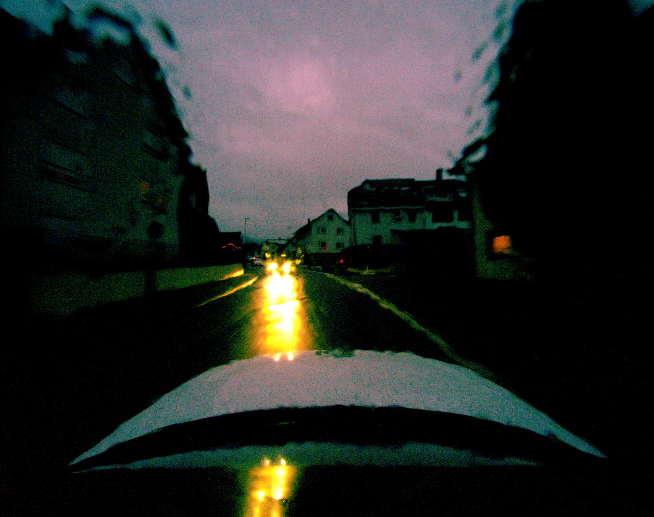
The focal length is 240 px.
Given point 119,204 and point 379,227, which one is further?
point 379,227

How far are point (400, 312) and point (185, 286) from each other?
35.3 feet

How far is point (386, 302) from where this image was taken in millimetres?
8343

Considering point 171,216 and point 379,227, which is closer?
point 171,216

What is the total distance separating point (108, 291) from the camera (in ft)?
25.6

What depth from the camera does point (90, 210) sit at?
34.0 ft

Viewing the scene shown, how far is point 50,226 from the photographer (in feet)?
29.7

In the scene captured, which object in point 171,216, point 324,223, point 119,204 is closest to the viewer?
point 119,204

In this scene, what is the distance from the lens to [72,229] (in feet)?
32.0

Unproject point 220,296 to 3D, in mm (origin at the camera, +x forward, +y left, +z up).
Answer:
(10348, 4718, -1643)

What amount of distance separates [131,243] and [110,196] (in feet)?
7.53

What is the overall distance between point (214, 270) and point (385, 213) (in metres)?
17.9

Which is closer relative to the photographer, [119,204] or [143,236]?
[119,204]

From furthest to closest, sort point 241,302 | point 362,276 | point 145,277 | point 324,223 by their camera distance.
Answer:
point 324,223 > point 362,276 > point 145,277 > point 241,302

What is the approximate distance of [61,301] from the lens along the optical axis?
20.7ft

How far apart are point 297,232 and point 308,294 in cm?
4729

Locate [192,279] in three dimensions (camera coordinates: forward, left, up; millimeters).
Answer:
(13081, 7410, -1176)

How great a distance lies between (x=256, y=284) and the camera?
15.3 metres

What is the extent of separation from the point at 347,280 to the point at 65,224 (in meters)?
13.5

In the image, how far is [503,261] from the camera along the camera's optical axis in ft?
33.2

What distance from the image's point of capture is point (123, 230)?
11759mm

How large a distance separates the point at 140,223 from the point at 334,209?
39.8 m

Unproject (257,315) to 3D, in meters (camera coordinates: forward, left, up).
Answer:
(6.74, 2.03, -1.58)
